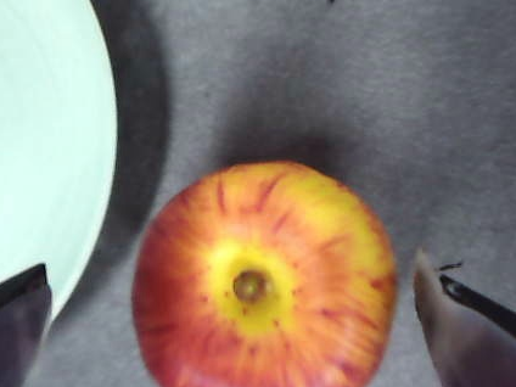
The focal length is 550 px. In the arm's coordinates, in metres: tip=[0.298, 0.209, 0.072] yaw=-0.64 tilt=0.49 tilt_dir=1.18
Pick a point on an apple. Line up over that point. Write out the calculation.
Apple: at (263, 291)
Going straight down, the gripper lands at: (236, 279)
Gap right in the picture ~ 0.006 m
Gap up in the picture ~ -0.003 m
Picture right, in the arm's axes = (cos(yaw), sin(yaw)) = (cos(-0.64), sin(-0.64)) = (0.802, -0.597)
Picture up, in the arm's axes = (-sin(yaw), cos(yaw)) = (0.597, 0.802)
Move = gap right * picture right + gap up * picture up = 0.006 * (0.802, -0.597) + (-0.003) * (0.597, 0.802) = (0.003, -0.006) m
New position = tip + move = (0.298, 0.209) + (0.003, -0.006) = (0.301, 0.203) m
Distance to move = sqrt(0.003**2 + (-0.006)**2) = 0.007 m
Already lined up (within 0.02 m)? 0.007 < 0.02, so yes
